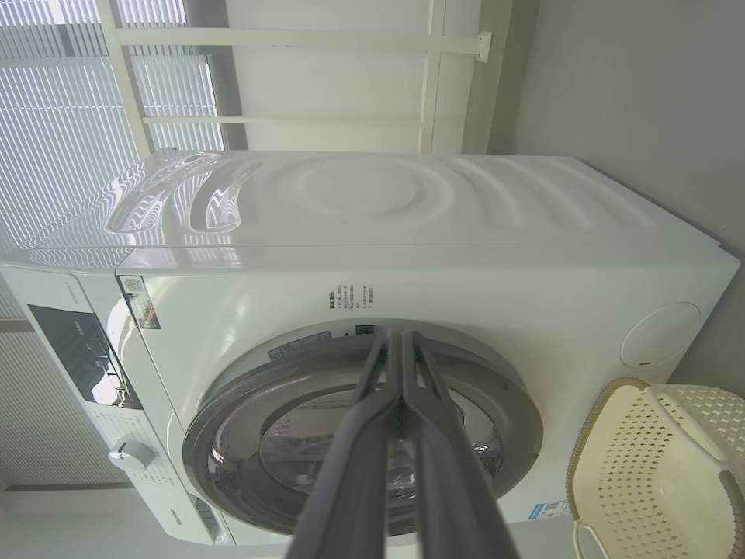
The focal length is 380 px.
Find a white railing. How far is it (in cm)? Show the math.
Pixel: (431, 43)
Opposite edges: (116, 79), (438, 79)
Span in the image = 438 - 116 = 322 px
True span ≈ 92.8 cm
Depth = focal length · true span / span in the image = 380 · 92.8 / 322 = 109.5 cm
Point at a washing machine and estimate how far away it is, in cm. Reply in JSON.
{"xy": [213, 288], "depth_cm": 39.0}
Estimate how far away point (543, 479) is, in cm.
65.8
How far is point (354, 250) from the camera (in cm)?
42.2
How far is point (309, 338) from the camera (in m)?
0.420
